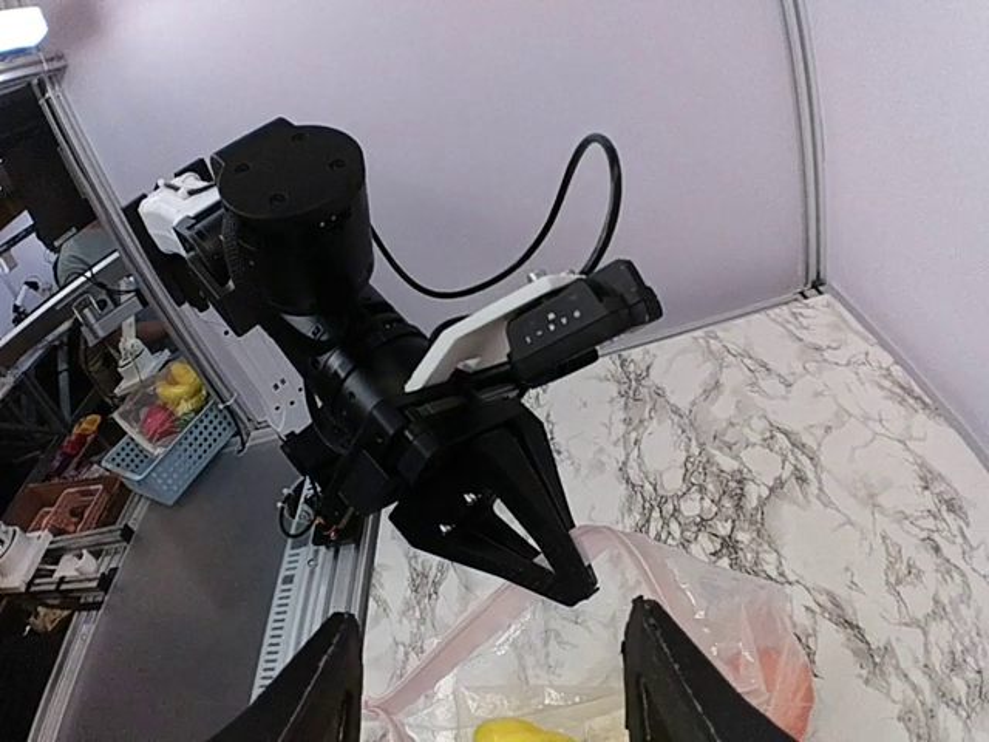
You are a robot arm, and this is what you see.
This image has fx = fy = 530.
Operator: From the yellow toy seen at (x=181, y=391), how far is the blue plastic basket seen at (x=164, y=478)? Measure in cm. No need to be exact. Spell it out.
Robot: Seventeen centimetres
